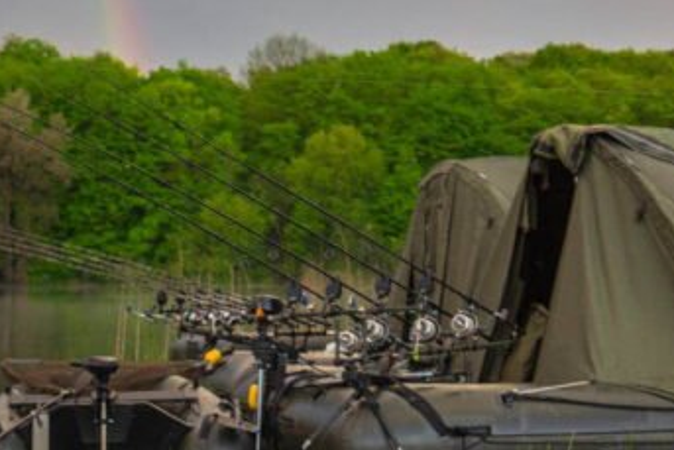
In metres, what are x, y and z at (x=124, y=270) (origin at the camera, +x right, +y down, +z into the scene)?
(-2.38, 0.50, 18.88)

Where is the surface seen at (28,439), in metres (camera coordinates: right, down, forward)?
(-2.42, 1.67, 13.24)

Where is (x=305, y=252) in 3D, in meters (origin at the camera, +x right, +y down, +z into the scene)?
(-1.15, 1.00, 61.43)

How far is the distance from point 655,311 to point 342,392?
8.06 feet

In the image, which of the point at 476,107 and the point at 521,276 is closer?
the point at 521,276

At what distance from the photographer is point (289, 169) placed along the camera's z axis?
68934mm

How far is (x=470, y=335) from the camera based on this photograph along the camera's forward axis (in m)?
13.7

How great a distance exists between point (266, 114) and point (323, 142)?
34.6 ft

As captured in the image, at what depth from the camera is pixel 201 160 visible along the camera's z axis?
6146 centimetres

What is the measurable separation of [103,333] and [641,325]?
70.4 ft

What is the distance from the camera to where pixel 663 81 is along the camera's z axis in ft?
252

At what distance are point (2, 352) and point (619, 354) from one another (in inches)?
700

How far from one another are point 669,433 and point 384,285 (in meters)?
3.57

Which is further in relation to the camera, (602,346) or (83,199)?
(83,199)

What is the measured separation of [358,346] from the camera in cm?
1376

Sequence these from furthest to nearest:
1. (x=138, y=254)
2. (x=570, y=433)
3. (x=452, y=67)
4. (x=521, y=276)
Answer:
(x=452, y=67) → (x=138, y=254) → (x=521, y=276) → (x=570, y=433)

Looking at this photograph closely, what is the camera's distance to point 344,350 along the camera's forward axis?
14.4 m

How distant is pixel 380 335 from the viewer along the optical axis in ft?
45.4

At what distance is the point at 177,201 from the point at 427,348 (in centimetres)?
5188

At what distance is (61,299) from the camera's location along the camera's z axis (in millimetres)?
53863

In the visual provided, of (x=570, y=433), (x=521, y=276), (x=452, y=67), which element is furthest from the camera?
(x=452, y=67)

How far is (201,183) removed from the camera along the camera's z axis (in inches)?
2675

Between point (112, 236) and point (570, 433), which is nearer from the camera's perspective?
point (570, 433)
